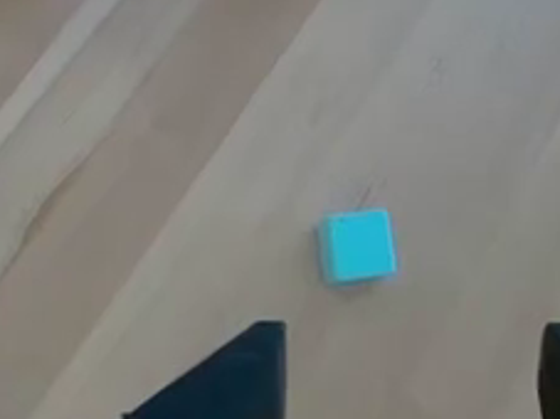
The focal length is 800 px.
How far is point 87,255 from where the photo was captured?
385mm

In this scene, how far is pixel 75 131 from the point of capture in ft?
1.292

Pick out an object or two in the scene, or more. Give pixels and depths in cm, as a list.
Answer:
- teal cube (358, 242): 37.4 cm

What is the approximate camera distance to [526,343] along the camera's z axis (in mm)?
401

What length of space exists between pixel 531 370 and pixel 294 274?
132mm

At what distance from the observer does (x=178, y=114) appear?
40.1 cm

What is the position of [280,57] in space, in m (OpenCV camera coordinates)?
(0.001, -0.077, 0.411)

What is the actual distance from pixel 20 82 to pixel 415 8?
20.4 centimetres

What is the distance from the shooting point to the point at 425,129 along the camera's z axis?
1.358 feet

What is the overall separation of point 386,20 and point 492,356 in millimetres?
183

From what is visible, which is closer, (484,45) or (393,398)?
(393,398)

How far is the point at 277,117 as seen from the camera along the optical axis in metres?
0.406

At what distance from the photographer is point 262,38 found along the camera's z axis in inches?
16.22

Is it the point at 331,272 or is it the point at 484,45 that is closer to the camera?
the point at 331,272

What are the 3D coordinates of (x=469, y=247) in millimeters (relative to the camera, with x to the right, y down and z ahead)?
(98, 20, 406)

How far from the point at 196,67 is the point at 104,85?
0.148 ft

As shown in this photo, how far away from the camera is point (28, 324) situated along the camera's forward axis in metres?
0.377
